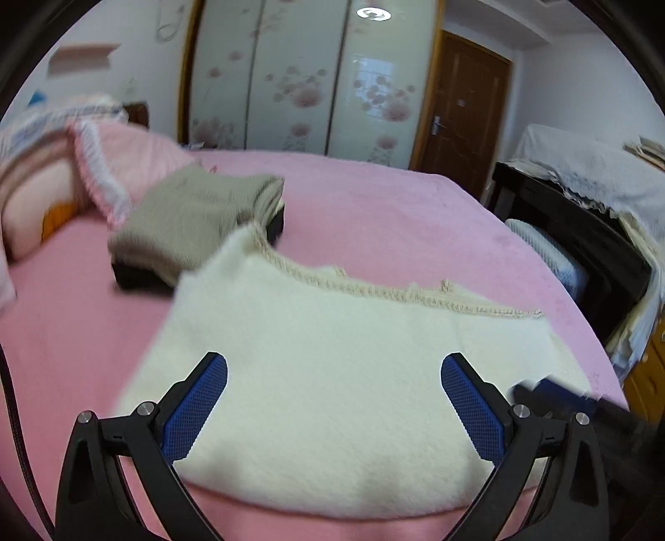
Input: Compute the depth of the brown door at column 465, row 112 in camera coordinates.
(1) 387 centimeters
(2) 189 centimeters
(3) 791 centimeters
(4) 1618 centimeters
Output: 2
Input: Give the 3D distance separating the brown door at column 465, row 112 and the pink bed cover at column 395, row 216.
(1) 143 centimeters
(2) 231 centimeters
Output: 2
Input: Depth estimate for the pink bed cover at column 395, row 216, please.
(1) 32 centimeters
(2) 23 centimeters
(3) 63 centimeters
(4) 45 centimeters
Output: 3
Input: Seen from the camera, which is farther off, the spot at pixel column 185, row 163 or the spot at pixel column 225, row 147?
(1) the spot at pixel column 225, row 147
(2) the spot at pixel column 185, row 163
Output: 1
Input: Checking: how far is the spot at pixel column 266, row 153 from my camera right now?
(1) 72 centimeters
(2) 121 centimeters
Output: 2
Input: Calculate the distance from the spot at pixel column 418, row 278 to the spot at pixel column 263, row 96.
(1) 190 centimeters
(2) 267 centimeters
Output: 1
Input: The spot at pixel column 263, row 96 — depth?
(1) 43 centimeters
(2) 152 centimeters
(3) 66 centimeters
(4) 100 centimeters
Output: 2
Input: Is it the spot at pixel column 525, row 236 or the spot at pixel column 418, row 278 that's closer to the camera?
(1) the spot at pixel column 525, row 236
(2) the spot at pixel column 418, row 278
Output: 2
